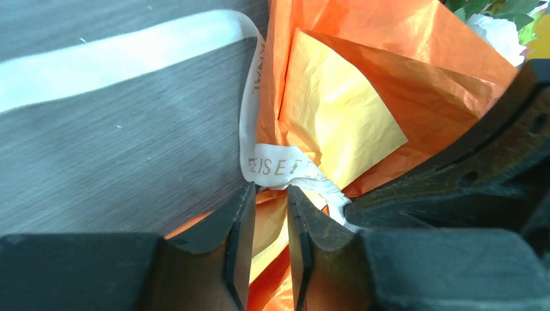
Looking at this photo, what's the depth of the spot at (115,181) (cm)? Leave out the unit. 17.1
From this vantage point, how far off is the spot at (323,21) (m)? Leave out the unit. 0.177
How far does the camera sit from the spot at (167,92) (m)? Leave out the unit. 0.183
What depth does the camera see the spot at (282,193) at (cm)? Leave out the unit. 16.3
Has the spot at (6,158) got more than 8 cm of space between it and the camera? yes
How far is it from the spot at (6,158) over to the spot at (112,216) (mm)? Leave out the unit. 61
